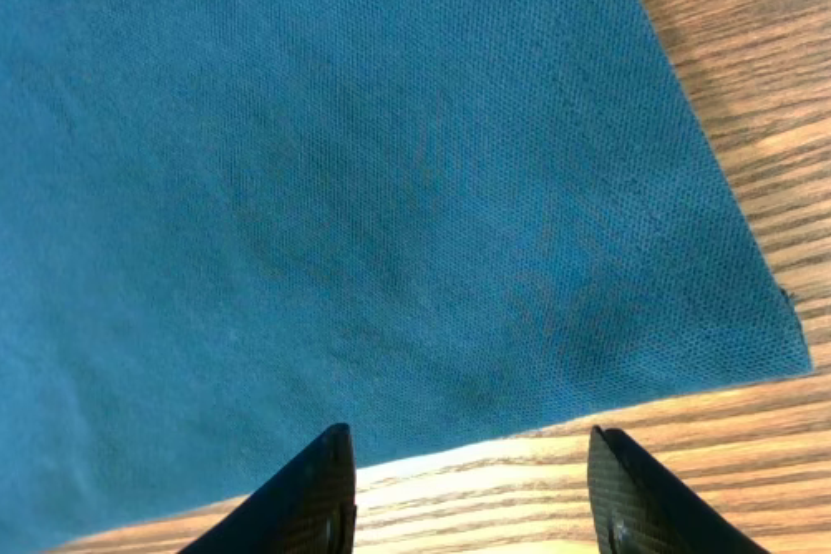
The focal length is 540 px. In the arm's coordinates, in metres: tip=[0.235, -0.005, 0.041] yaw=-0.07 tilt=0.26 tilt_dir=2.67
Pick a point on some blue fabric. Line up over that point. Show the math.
Blue fabric: pixel (347, 203)
Going straight down, the gripper lands at: (529, 330)
Error right in the image ≈ -0.051 m
Error up in the image ≈ 0.029 m
Image right, in the arm's axes = (cos(yaw), sin(yaw)) = (cos(-0.07), sin(-0.07)) = (0.998, -0.070)
Image up, in the arm's axes = (-sin(yaw), cos(yaw)) = (0.070, 0.998)
Move = error right × image right + error up × image up = -0.051 × (0.998, -0.070) + 0.029 × (0.070, 0.998) = (-0.049, 0.033) m
Goal = tip + move = (0.235, -0.005) + (-0.049, 0.033) = (0.186, 0.028) m
Distance to move = √((-0.049)² + 0.033²) = 0.059 m
Lined up before the move (within 0.02 m)? 0.059 ≥ 0.02, so no
